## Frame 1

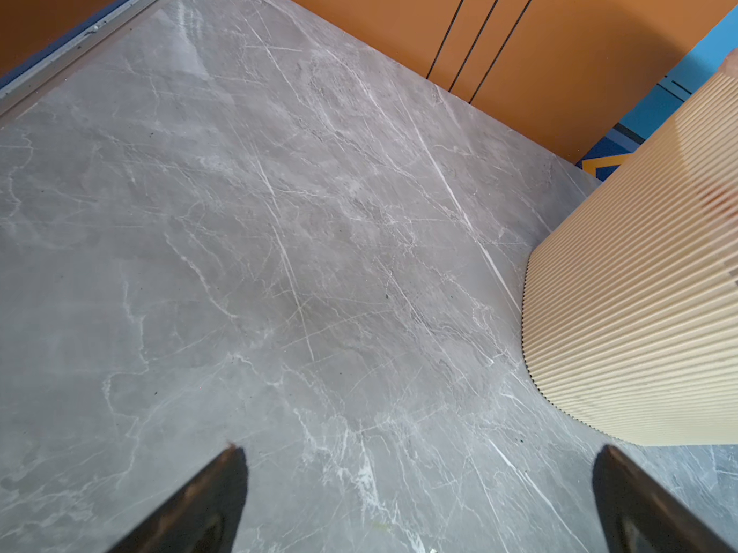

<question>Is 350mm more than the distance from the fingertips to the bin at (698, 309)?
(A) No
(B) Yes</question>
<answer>(B) Yes</answer>
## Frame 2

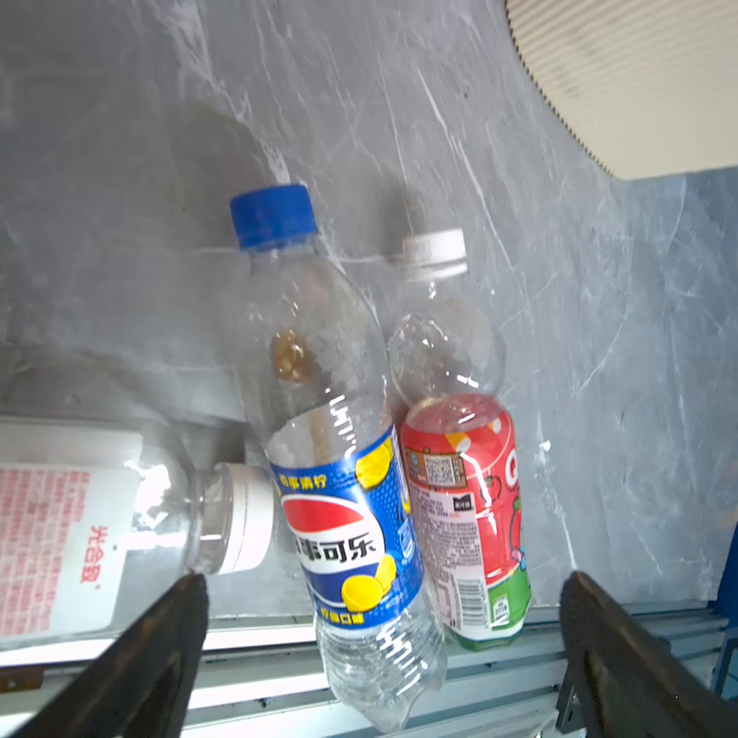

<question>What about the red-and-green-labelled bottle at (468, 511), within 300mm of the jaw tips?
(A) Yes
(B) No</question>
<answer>(A) Yes</answer>
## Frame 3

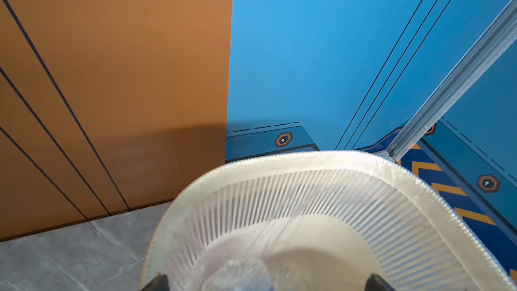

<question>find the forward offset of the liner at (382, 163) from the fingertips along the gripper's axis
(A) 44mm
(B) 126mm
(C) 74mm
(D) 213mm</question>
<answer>(B) 126mm</answer>
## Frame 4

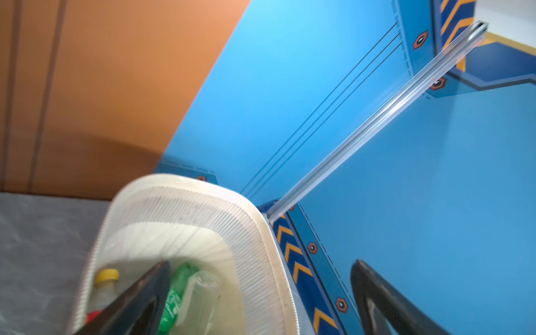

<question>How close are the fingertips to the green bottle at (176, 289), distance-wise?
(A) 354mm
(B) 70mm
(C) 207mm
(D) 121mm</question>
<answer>(A) 354mm</answer>
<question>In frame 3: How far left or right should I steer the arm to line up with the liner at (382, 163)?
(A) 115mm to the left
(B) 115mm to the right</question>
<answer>(B) 115mm to the right</answer>
